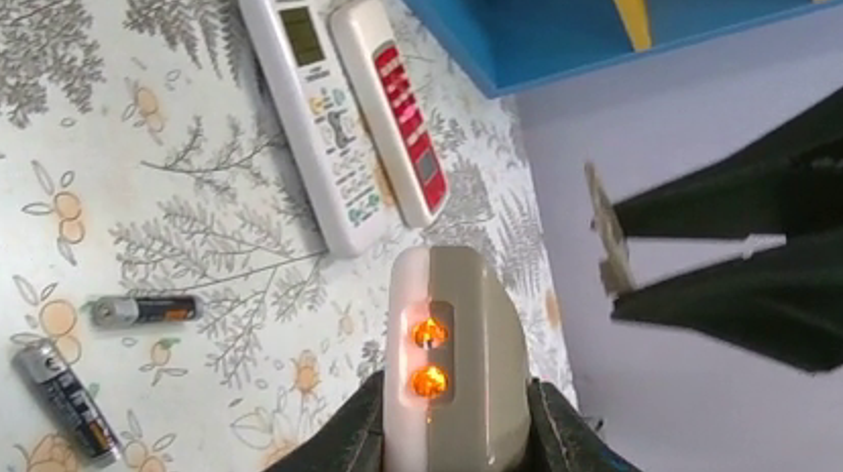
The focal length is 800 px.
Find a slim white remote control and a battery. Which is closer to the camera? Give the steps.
Slim white remote control: at (332, 149), depth: about 37.3 cm
Battery: at (43, 365), depth: about 22.3 cm
Depths: 22.3 < 37.3
Closer to the camera: battery
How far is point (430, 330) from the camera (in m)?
0.12
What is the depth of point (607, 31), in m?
0.65
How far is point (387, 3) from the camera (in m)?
0.52
